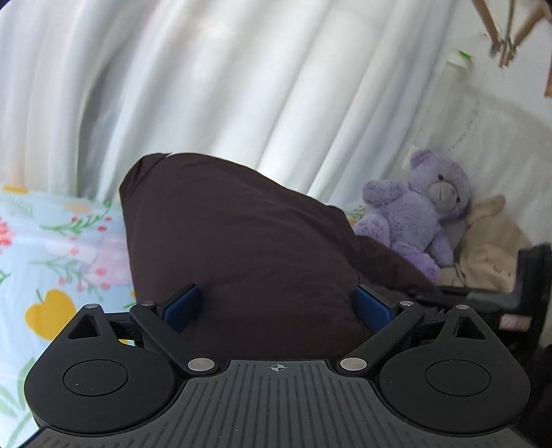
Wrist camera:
Input: Camera-wise, the point at (326, 175) or the point at (61, 195), which is closer? Reply in plain English.
Output: the point at (61, 195)
Input: distance from camera to the point at (257, 120) in cm? Reply in plain English.
Output: Estimated at 49.3 cm.
Input: how far the point at (367, 175) from the point at (168, 337)
Report lengths in cm. Reply in plain English.
Output: Looks like 78.7 cm.
Input: How far does the point at (427, 50) lie from the point of view of this shot in cm? Reply in plain English.
Output: Approximately 52.2 cm.
Input: Quick one: depth of the point at (367, 175) in cm? Reply in plain English.
Output: Close to 76.3 cm.
Input: Pick the nearer of the point at (87, 255) and the point at (168, 337). Reply in plain English.
Output: The point at (168, 337), I think.
Input: Could you work out the distance between the point at (326, 175) and the point at (87, 255) in cm? Reply in plain English.
Output: Around 57.6 cm, point to point.
